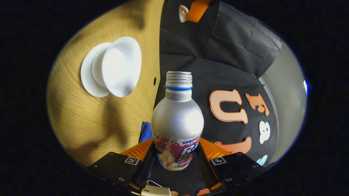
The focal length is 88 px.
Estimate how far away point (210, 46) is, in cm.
61.3
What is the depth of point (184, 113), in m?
0.077
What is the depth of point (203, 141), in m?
0.115
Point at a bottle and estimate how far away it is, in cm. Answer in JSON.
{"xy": [177, 120], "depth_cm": 7.5}
